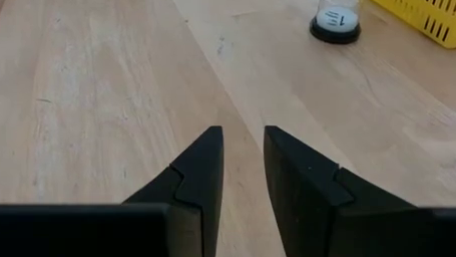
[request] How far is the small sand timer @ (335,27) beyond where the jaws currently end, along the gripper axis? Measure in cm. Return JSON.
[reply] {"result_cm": 19.2}
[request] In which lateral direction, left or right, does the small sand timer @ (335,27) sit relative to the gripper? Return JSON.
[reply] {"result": "right"}
